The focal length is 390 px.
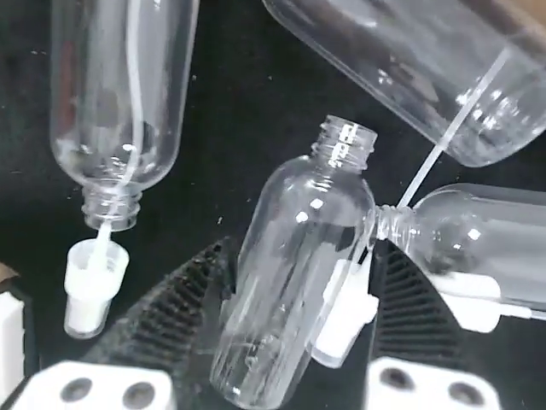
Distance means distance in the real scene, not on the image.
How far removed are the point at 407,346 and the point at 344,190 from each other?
5.7 cm

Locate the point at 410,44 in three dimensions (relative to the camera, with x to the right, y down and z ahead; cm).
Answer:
(4.2, -4.6, 11.5)

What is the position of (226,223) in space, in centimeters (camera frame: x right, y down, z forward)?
(-1.9, 1.0, 17.0)

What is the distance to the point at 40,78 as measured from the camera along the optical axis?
6.11 inches

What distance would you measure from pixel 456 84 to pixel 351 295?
0.285 feet

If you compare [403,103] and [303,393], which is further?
[303,393]

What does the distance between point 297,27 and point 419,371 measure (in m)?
0.103

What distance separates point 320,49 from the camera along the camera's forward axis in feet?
0.418

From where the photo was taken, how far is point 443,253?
0.142 metres

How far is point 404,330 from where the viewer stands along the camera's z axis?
0.092m

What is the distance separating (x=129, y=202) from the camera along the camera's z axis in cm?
14.2

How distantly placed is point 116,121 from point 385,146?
10.0 cm

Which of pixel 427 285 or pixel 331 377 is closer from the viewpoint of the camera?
pixel 427 285

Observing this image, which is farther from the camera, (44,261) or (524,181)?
(44,261)

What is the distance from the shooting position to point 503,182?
0.510ft

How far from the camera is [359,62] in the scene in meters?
0.123

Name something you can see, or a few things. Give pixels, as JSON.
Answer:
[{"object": "uncapped bottle", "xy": [299, 281]}]

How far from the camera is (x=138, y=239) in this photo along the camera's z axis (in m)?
0.175
